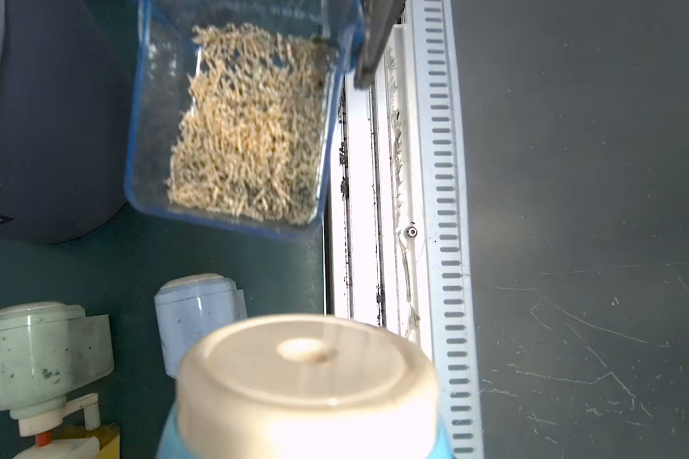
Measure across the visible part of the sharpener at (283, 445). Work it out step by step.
Real span ≈ 5.4 cm
Edge pixels: (159, 445), (448, 445)
Span in the image = 448 - 159 = 289 px
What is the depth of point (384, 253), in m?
0.328
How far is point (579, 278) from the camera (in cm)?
32.3
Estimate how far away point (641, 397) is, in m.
0.311
